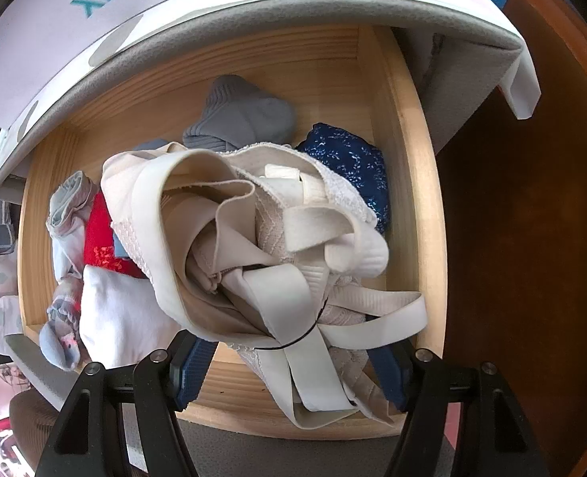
Range to the spot at pixel (317, 403)?
[A] 0.01 metres [B] 0.04 metres [C] 0.02 metres [D] 0.08 metres
D
Taking depth into account, what's the distance between the spot at pixel (317, 403) and the spot at pixel (231, 207)?
[A] 0.19 metres [B] 0.12 metres [C] 0.06 metres [D] 0.08 metres
D
Find the depth of the spot at pixel (231, 207).
[A] 0.07 metres [B] 0.04 metres
A
dist the spot at pixel (312, 75) to the spot at pixel (311, 288)?
[A] 0.39 metres [B] 0.20 metres [C] 0.28 metres
B
Q: distance between the spot at pixel (245, 211) and the spot at pixel (326, 259)?
[A] 0.04 metres [B] 0.03 metres
B
